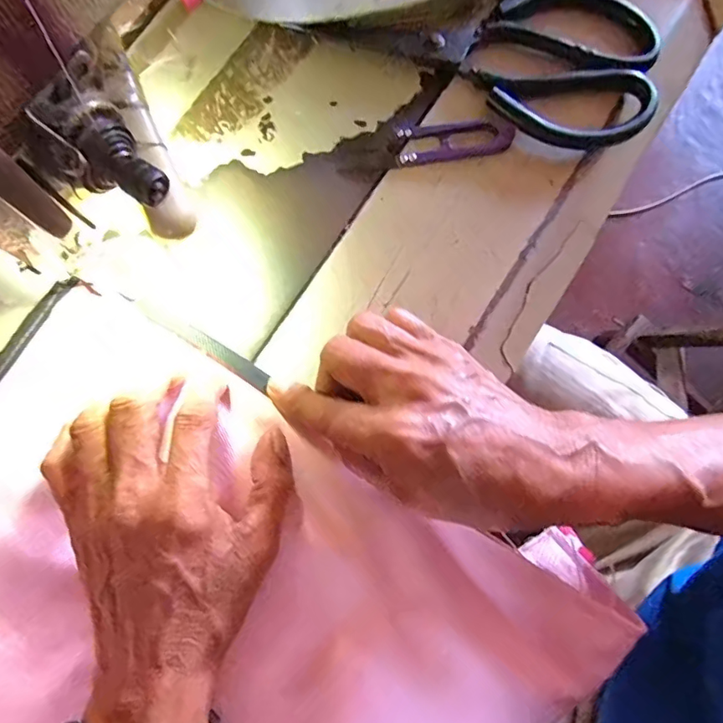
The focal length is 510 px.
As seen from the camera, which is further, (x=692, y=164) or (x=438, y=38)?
(x=692, y=164)

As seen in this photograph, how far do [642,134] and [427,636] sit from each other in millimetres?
307

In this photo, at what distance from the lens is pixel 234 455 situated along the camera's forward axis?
261 millimetres

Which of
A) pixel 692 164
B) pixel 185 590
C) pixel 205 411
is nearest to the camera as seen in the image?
pixel 185 590

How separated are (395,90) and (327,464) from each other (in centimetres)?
22.5

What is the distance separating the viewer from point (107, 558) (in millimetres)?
211

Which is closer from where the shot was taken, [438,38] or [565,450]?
[565,450]

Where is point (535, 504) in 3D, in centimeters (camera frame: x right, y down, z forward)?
(7.4, 6.0, 21.4)

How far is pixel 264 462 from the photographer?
0.248m

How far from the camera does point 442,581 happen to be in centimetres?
25.9

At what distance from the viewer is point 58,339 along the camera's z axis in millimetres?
276

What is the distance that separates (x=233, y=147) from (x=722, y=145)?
129.9 centimetres

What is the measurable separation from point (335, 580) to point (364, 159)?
0.234m

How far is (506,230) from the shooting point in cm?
29.3

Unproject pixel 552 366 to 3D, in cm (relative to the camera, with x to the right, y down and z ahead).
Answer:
(16.8, 0.5, 44.6)

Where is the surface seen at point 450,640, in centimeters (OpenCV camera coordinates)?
(4.5, 14.0, 25.5)

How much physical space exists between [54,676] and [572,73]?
433 millimetres

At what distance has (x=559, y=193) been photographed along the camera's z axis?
29.7cm

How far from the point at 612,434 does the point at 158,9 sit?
1.179 feet

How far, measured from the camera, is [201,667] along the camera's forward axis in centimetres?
21.4

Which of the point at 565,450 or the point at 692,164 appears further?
the point at 692,164

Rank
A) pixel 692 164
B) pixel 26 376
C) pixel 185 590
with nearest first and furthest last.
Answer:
pixel 185 590, pixel 26 376, pixel 692 164

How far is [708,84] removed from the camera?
117.1cm
